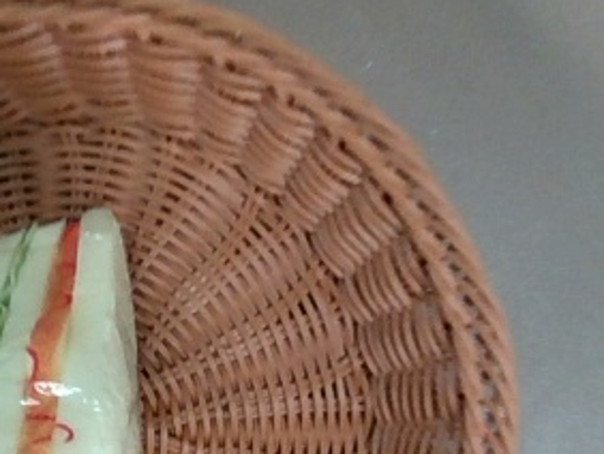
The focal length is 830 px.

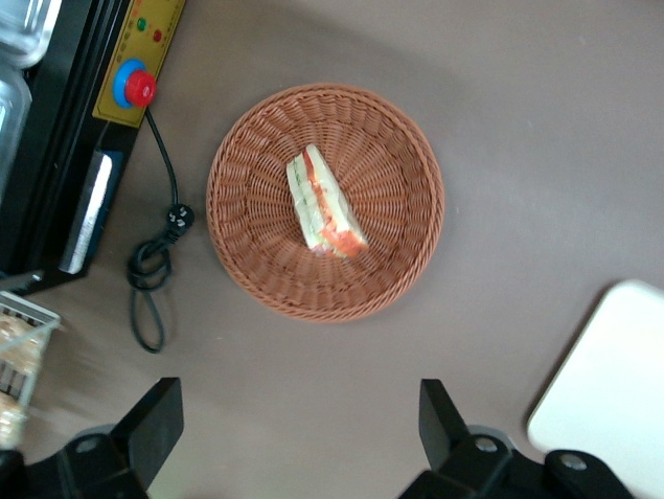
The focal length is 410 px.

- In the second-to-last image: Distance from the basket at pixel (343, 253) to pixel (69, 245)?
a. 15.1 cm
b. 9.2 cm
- b. 9.2 cm
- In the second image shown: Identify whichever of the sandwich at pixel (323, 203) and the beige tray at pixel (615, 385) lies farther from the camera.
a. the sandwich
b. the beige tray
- b. the beige tray
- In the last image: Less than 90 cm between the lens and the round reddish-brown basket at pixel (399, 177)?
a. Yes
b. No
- a. Yes
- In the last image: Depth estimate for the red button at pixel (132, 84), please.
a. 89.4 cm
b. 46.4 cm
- b. 46.4 cm
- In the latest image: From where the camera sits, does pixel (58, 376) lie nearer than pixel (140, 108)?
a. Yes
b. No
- b. No
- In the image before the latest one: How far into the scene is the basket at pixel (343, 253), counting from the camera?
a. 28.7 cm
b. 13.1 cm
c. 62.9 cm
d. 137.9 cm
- a. 28.7 cm
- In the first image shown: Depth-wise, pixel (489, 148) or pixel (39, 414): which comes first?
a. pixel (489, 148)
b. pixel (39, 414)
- b. pixel (39, 414)
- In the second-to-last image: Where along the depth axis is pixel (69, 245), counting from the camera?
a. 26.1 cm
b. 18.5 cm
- a. 26.1 cm
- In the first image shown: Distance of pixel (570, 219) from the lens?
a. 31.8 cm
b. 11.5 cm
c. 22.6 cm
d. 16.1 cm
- a. 31.8 cm
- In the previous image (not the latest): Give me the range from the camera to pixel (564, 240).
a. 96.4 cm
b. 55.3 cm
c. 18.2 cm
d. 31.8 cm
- d. 31.8 cm
